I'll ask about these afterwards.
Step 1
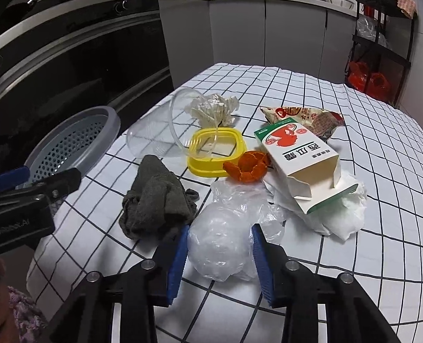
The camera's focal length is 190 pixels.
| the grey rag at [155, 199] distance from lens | 13.1 centimeters |
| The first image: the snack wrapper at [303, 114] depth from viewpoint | 21.8 centimeters |
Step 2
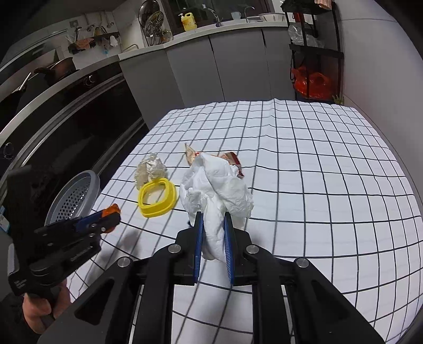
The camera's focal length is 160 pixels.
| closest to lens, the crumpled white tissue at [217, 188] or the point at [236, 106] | The crumpled white tissue at [217, 188] |
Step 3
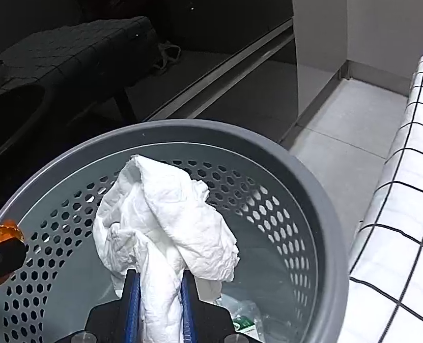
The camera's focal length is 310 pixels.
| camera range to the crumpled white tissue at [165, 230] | 12.4 centimeters |
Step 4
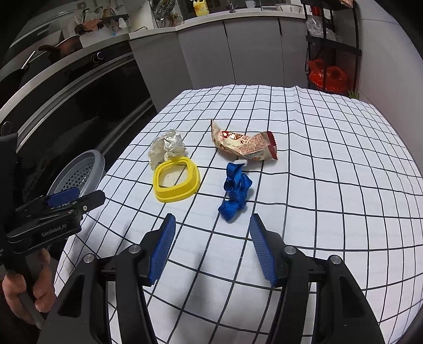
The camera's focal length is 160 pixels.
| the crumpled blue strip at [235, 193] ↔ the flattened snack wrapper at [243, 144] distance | 7.7 centimeters |
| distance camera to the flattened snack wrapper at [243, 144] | 21.9 centimeters |
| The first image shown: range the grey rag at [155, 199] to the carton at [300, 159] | 11.7 centimeters |
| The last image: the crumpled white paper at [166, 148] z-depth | 23.8 centimeters |
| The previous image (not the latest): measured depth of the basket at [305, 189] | 18.8 centimeters |
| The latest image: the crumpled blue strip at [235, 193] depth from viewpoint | 18.0 centimeters |
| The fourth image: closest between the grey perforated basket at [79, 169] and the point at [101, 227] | The point at [101, 227] |
